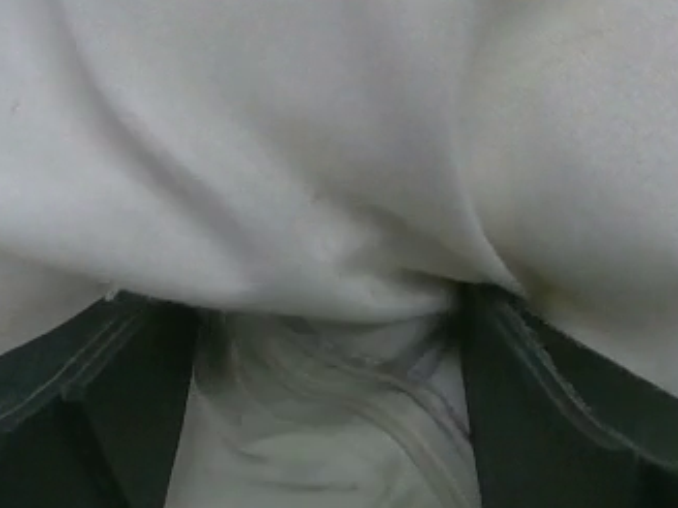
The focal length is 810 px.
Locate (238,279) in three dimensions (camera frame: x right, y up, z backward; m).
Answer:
(-0.013, -0.003, -0.105)

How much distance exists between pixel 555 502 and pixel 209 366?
6.9 centimetres

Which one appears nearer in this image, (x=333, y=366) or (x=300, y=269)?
(x=300, y=269)

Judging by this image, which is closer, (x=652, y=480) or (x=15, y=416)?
(x=652, y=480)

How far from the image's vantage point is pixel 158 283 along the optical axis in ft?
0.342

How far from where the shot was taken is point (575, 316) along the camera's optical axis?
116mm

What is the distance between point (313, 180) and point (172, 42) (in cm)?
2.5

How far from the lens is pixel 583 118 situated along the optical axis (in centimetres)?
9.9

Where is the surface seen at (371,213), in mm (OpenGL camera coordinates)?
(4, 5, -108)

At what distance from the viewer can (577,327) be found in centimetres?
11.6

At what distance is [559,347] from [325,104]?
4.2cm

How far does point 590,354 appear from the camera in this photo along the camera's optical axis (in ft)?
0.329

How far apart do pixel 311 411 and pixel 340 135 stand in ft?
0.170

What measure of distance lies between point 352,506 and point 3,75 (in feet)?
0.269

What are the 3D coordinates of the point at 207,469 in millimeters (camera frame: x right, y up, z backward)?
(-21, -34, -133)

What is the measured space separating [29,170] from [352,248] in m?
0.042

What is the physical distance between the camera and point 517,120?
0.331 ft

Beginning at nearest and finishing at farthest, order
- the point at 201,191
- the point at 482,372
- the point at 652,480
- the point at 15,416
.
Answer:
the point at 652,480 → the point at 15,416 → the point at 201,191 → the point at 482,372

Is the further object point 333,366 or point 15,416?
point 333,366

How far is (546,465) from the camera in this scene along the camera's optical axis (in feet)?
0.285

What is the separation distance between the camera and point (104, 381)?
0.101 m

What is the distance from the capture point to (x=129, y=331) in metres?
0.111

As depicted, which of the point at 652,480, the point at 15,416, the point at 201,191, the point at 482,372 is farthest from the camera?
the point at 482,372
